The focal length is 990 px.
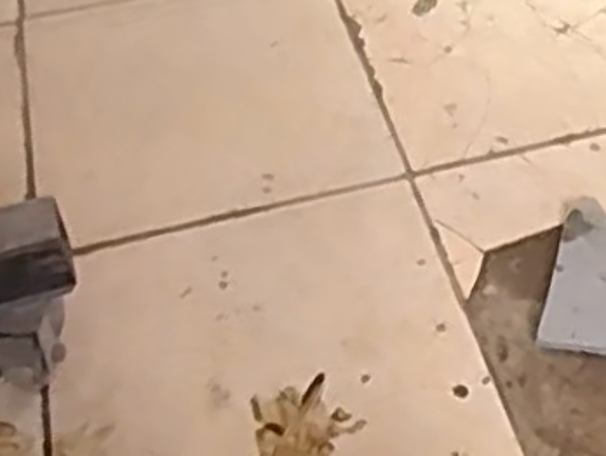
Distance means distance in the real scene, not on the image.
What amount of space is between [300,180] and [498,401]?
1.102ft

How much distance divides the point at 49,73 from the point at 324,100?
34.1 cm

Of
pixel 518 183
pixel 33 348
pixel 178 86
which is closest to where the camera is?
pixel 33 348

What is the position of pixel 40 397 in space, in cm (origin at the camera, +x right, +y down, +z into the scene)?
(-23.6, 15.3, 92.9)

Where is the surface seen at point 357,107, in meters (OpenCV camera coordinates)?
(0.064, -0.141, 1.142)

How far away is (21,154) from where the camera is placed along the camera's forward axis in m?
1.144

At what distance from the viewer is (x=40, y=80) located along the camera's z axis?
1.214 metres

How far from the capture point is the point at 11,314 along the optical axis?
0.896 m

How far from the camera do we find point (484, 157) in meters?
1.084

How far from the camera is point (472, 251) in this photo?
1.003 m

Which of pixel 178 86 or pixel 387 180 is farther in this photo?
pixel 178 86

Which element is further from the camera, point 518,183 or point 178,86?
point 178,86

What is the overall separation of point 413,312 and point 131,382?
0.895ft

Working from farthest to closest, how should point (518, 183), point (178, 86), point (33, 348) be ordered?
1. point (178, 86)
2. point (518, 183)
3. point (33, 348)

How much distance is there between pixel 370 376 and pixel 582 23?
0.575 metres

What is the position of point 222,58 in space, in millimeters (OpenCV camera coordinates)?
(-99, -209, 1219)

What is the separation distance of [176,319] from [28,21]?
1.752ft

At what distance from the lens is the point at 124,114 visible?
1.165 meters

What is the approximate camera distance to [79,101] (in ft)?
3.899

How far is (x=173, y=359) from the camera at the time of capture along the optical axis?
0.939 m

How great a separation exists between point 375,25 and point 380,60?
0.068 m

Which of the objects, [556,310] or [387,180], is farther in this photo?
[387,180]

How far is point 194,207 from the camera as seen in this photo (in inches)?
42.04
